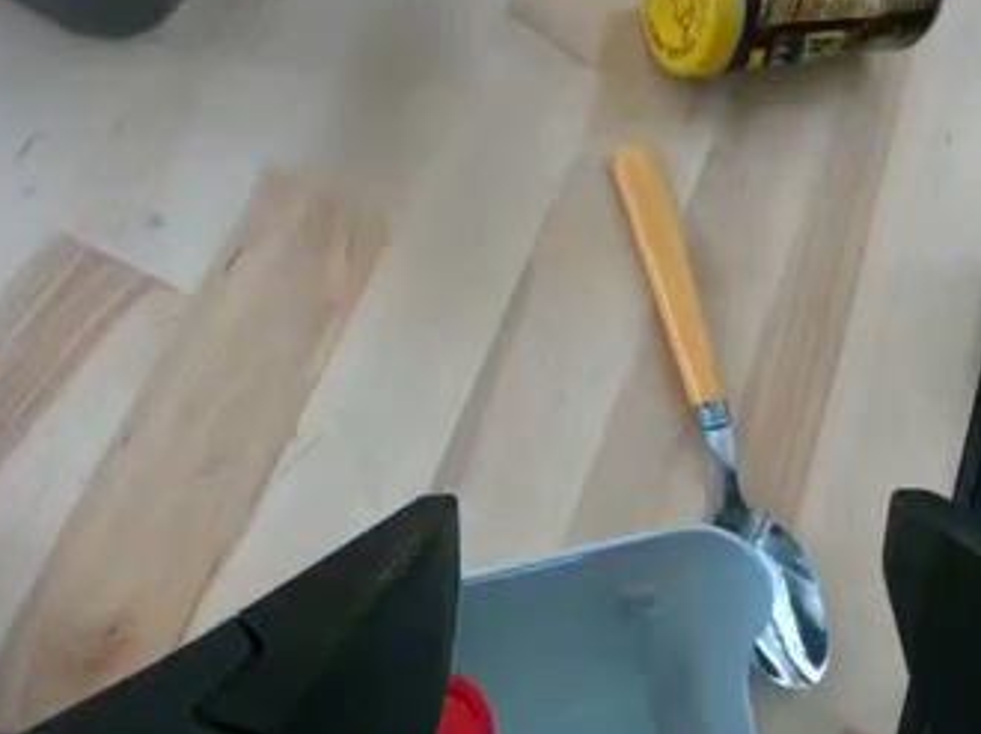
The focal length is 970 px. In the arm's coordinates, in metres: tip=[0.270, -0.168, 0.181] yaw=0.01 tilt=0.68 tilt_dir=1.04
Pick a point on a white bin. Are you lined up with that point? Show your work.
White bin: pixel (604, 631)
Spot straight below the gripper: (374, 560)
Gap right in the picture ≈ 0.073 m
Gap up in the picture ≈ -0.022 m
Picture right, in the arm's axes = (cos(yaw), sin(yaw)) = (cos(0.01), sin(0.01)) = (1.000, 0.010)
Picture up, in the arm's axes = (-sin(yaw), cos(yaw)) = (-0.010, 1.000)
Move = gap right × picture right + gap up × picture up = 0.073 × (1.000, 0.010) + (-0.022) × (-0.010, 1.000) = (0.073, -0.021) m
Goal = tip + move = (0.270, -0.168) + (0.073, -0.021) = (0.343, -0.189) m
Length of the move = √(0.073² + (-0.021)²) = 0.076 m
Lined up (within 0.02 m)? 0.076 ≥ 0.02, so no
